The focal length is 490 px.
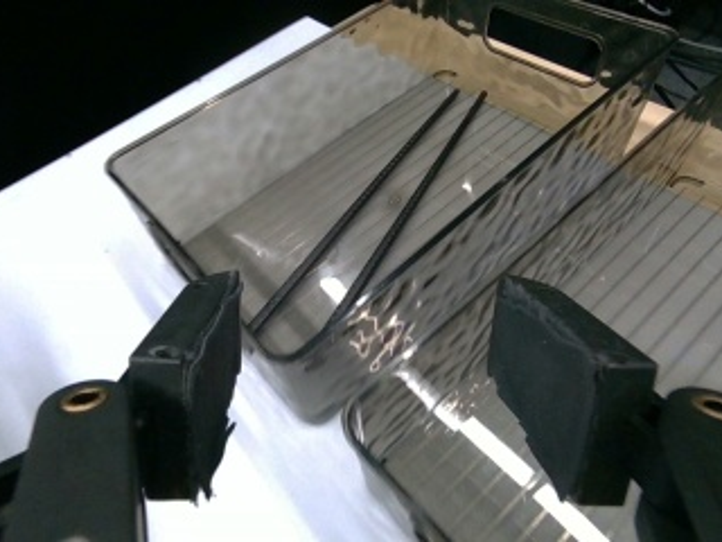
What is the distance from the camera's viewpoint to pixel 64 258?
12.03 inches

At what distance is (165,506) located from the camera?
0.701 feet

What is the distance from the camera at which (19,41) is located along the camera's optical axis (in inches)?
15.59

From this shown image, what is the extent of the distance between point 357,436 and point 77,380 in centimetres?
18.2

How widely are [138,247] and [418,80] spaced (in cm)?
23.7

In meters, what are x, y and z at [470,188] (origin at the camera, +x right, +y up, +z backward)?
(0.067, 0.051, -0.311)

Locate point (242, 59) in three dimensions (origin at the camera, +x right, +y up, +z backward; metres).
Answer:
(-0.104, 0.184, -0.420)

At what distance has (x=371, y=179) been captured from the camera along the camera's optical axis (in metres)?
0.321

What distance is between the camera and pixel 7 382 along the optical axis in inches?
10.05

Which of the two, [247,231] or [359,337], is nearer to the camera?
[359,337]

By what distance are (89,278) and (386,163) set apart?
0.206 meters

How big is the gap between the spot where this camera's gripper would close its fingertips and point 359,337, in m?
0.082

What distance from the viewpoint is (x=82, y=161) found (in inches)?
14.23

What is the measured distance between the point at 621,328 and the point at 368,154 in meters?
0.183

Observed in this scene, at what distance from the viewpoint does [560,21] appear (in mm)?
298

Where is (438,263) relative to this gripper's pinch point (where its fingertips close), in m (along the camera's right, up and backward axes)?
(0.033, 0.012, -0.093)

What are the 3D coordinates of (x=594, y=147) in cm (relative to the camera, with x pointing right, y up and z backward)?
(12.0, 6.4, -26.5)

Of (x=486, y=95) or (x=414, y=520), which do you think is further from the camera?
(x=486, y=95)

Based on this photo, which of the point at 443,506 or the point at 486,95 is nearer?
the point at 443,506

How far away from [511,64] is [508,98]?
2.2 cm

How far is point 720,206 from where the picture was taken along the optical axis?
0.939 ft

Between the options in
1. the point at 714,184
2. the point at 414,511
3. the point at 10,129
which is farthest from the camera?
the point at 10,129

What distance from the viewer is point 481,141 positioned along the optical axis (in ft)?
1.096

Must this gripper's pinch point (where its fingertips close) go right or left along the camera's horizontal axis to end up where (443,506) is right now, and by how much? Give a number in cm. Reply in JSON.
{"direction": "right", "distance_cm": 3.5}

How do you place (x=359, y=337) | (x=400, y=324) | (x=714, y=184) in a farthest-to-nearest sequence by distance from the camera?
(x=714, y=184), (x=400, y=324), (x=359, y=337)

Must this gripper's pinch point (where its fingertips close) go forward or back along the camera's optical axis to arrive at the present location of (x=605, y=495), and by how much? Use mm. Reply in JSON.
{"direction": "back", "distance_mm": 36}

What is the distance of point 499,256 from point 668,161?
0.100 meters
